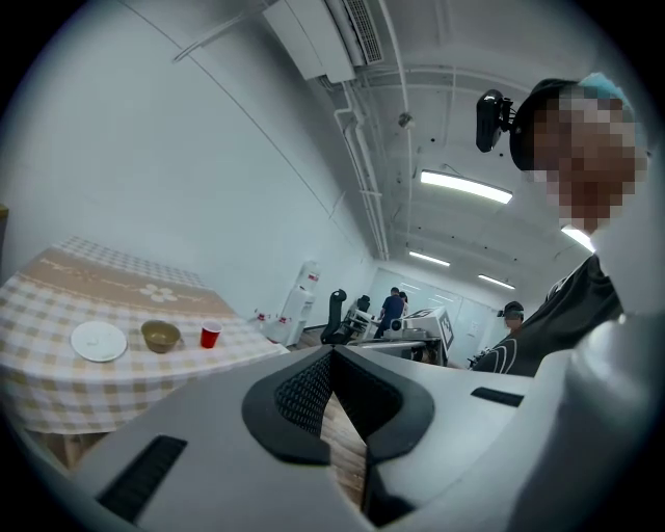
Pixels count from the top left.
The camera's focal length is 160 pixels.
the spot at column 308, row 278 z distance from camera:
2.20 metres.
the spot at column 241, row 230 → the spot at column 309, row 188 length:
0.97 metres.
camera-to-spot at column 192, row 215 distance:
0.83 metres.
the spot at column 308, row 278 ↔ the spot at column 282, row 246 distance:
0.65 metres.
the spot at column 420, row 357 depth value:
0.18 metres.
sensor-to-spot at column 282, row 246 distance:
1.74 metres.
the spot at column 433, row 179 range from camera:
1.71 metres.
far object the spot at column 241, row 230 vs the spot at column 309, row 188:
The spot at column 309, row 188.
